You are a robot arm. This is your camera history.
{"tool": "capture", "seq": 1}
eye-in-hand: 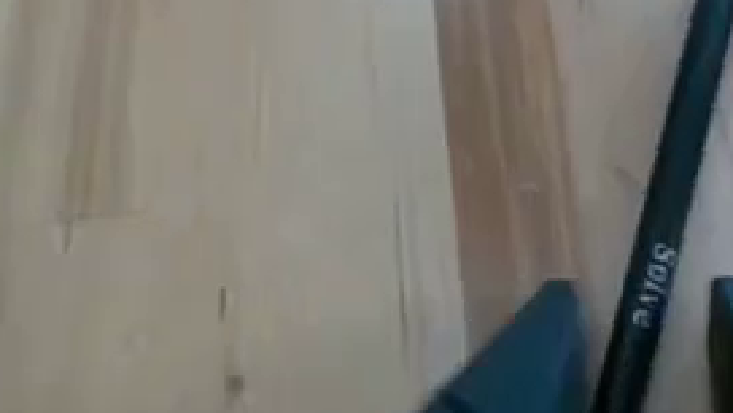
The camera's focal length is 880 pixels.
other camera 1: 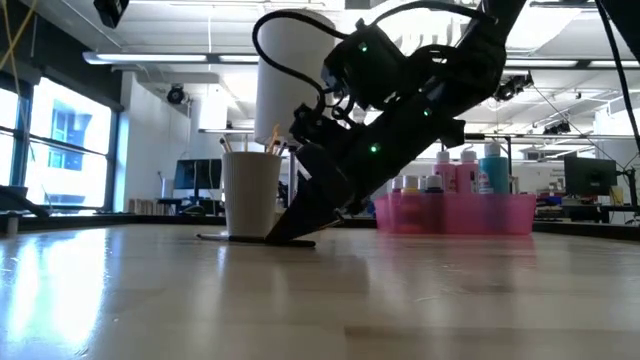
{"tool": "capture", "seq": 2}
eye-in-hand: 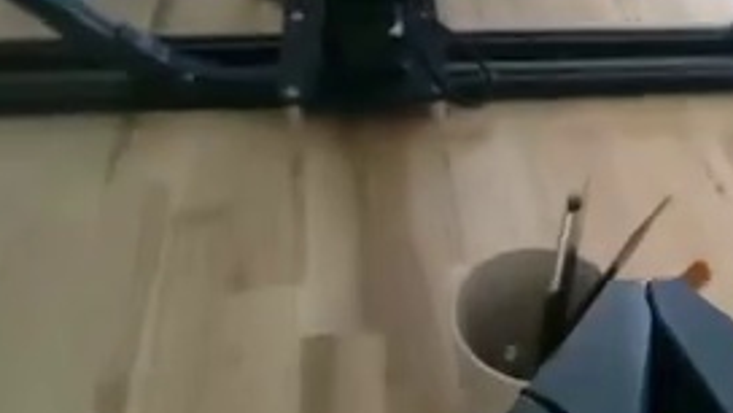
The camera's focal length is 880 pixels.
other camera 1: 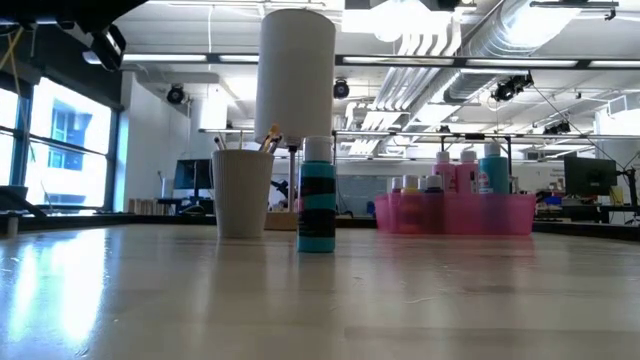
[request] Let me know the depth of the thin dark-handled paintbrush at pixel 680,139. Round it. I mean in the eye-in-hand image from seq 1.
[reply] 10 centimeters.
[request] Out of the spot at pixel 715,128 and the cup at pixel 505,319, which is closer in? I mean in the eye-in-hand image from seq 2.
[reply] The cup at pixel 505,319.
